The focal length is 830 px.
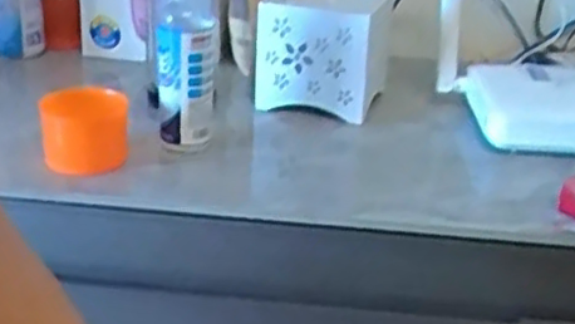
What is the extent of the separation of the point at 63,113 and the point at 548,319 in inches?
15.56

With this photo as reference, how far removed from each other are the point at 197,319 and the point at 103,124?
0.602ft

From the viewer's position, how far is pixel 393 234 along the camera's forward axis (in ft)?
1.94

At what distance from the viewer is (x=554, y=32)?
2.593 feet

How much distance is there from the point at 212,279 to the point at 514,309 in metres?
0.24

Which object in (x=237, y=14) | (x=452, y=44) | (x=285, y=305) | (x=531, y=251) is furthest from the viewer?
(x=237, y=14)

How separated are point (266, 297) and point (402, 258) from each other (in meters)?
0.12

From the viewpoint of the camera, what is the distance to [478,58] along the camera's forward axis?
2.863 feet

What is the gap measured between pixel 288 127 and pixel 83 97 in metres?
0.20

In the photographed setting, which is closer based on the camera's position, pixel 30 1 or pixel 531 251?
pixel 531 251

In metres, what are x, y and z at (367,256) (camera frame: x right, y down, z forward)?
(0.059, 0.070, 0.611)

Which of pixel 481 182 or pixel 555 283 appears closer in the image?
pixel 555 283

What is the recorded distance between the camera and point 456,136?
2.449ft

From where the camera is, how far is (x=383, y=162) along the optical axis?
83.1 centimetres

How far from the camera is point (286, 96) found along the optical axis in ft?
2.44

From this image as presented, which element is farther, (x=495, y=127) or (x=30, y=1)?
(x=30, y=1)

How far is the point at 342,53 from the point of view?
707 millimetres

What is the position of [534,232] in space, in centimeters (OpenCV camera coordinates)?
(17.3, 5.0, 58.5)

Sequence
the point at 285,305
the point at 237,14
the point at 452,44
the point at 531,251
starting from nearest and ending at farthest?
the point at 531,251 → the point at 285,305 → the point at 452,44 → the point at 237,14

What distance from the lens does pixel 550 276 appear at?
604 mm

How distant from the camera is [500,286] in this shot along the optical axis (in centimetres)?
61.5

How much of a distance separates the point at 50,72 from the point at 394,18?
1.217 ft

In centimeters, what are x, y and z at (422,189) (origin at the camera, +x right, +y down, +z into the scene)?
(12.7, 2.5, 77.9)
